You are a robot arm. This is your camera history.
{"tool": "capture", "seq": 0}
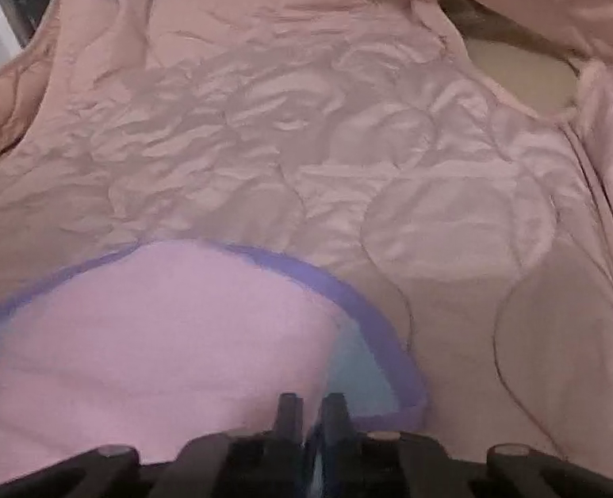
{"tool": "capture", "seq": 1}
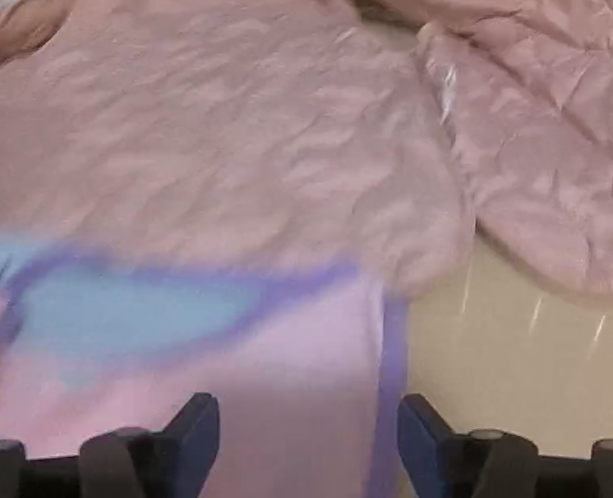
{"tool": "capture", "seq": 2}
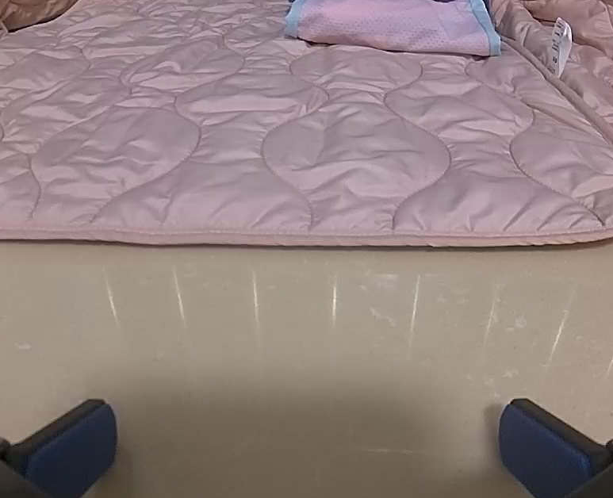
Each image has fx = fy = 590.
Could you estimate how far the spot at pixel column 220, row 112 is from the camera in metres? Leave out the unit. 0.313
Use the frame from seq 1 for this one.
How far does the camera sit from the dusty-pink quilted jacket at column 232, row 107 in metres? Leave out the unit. 0.446
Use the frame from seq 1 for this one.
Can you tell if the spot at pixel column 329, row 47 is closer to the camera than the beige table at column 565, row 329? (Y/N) N
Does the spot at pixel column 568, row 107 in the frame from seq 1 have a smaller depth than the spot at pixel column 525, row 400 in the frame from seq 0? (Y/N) N
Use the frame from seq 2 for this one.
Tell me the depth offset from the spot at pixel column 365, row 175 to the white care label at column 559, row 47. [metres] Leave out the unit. 0.103
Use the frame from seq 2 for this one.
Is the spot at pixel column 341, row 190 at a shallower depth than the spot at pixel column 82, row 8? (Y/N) Y
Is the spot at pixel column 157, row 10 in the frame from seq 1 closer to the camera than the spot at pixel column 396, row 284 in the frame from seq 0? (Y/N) N
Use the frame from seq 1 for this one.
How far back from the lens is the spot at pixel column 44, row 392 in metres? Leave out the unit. 0.243
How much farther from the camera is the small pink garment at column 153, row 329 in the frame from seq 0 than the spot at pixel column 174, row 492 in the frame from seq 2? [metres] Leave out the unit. 0.099
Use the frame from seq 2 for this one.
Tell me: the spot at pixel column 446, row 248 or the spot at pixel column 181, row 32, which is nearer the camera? spot at pixel column 446, row 248
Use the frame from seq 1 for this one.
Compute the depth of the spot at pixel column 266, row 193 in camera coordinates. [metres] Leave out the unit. 0.348
